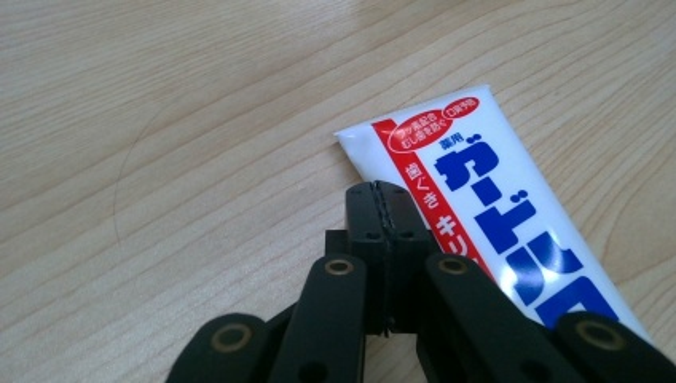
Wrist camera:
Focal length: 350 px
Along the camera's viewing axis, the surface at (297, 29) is fifteen centimetres out.
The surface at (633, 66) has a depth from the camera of fifteen centimetres.
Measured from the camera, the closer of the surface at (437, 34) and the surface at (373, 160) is the surface at (373, 160).
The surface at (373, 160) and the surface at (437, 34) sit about seven centimetres from each other.
